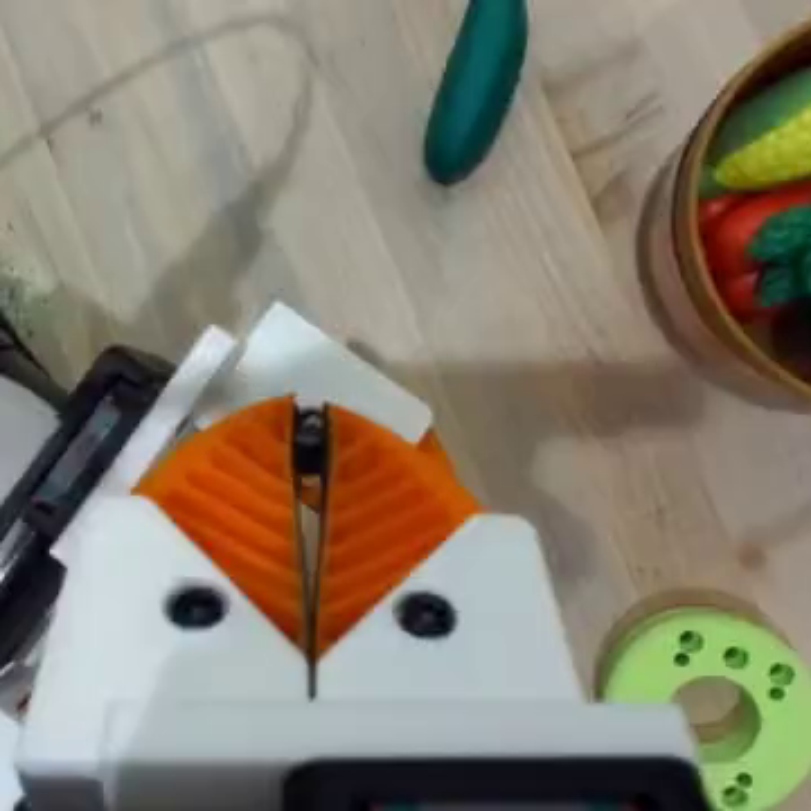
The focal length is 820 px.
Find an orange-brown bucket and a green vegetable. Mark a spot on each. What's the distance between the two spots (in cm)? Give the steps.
Orange-brown bucket: at (735, 339), depth ≈ 27.9 cm
Green vegetable: at (478, 84), depth ≈ 35.0 cm
Difference in the image plane ≈ 13.3 cm
Depth difference = 35.0 - 27.9 = 7.1 cm
Straight-line distance = √(difference in the image plane² + depth difference²) = √(13.3² + 7.1²) = 15.1 cm
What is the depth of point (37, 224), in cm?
41.6
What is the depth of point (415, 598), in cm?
11.9
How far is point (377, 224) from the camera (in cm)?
39.0
